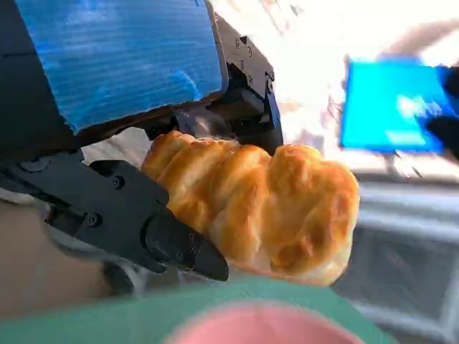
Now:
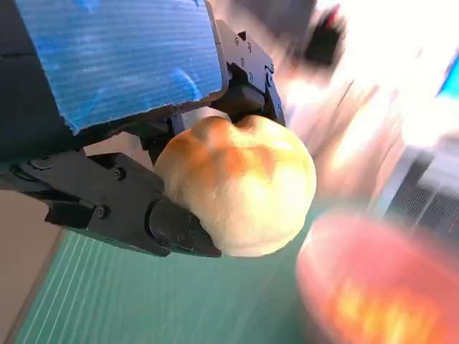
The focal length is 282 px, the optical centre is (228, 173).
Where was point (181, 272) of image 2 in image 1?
out of view
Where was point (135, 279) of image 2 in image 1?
out of view
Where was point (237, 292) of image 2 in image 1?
out of view
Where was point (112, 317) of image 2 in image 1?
out of view
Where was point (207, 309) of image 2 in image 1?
out of view
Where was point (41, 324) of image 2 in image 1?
out of view
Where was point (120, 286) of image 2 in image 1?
out of view
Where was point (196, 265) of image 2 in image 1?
out of view
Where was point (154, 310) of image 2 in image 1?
out of view
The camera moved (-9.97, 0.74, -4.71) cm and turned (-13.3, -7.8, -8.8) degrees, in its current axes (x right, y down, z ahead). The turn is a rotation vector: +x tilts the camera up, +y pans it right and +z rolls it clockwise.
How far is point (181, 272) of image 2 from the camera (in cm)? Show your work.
In image 1: out of view, so can't triangulate
Estimated depth ≈ 36.9 cm
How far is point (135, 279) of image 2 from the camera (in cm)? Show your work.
In image 1: out of view, so can't triangulate
Estimated depth ≈ 34.5 cm
